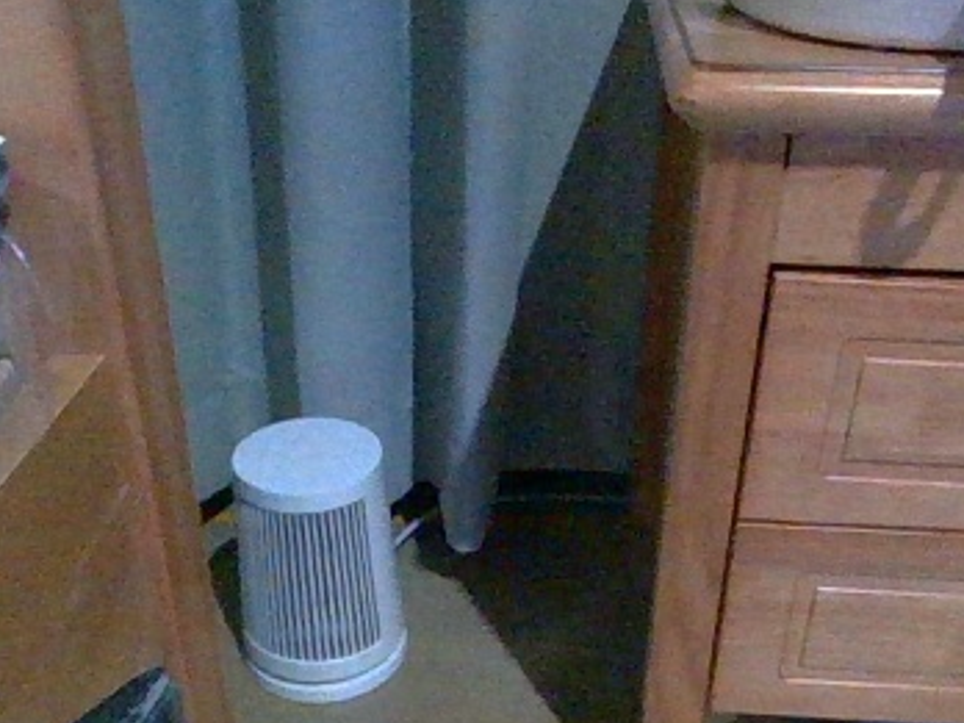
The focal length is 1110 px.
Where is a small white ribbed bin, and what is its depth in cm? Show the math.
Position in the image: (322, 624)
Edge pixels: (306, 418), (330, 703)
Size in pixels = sqrt((330 - 306)^2 + (703 - 418)^2) = 286 px
Physical size: about 22.6 cm
Depth = focal length * physical size / size in pixels = 1110 * 22.6 / 286 = 87.7 cm
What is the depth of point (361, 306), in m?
0.85
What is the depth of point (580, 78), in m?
0.86
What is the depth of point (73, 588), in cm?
43.2
